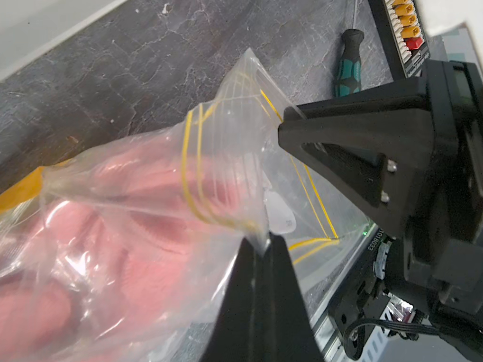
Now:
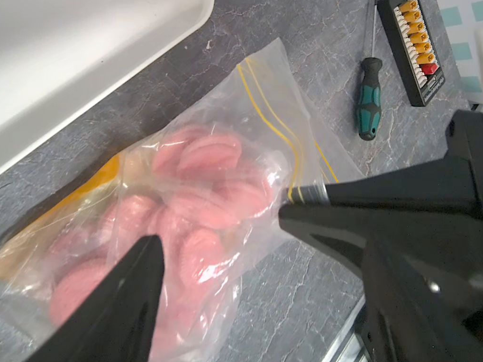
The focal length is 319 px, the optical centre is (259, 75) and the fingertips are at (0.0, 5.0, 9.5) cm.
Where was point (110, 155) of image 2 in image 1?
[43, 134]
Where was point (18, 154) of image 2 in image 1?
out of view
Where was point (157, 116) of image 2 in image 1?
[102, 89]
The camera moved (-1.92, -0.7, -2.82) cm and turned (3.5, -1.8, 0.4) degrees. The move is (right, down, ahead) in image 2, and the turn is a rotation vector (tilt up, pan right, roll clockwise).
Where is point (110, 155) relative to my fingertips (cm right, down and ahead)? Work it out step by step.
Same point in image 1: (43, 134)
Lens distortion: small
Without the rotation = (43, 134) rotated by (-3.5, 1.8, -0.4) degrees = (55, 154)
Parallax in x = 55 - 110 = -55 px
Pixels from centre = 55 - 259 = -204 px
Depth = (focal length * move right - pixels from centre * move ahead) / parallax = (319 * (-1.92) - (-204) * (-2.82)) / (-55) = (-612.48 - 575.28) / (-55) = -1187.76 / (-55) = 21.6 cm
Right of the camera: about -10.1 cm
Down from the camera: about 5.1 cm
From the fingertips = (right, down, depth) - fingertips = (-10.1, 5.1, 21.6) - (0.0, 5.0, 9.5) = (-10.1, 0.1, 12.1) cm
Between the fingers? no
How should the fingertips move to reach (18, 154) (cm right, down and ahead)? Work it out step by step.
Same point in image 1: out of view, so can't triangulate
Depth by eye: about 17.8 cm
Right of the camera: about -13.5 cm
Down from the camera: about 4.1 cm
From the fingertips = (right, down, depth) - fingertips = (-13.5, 4.1, 17.8) - (0.0, 5.0, 9.5) = (-13.5, -0.9, 8.3) cm
Between the fingers? no
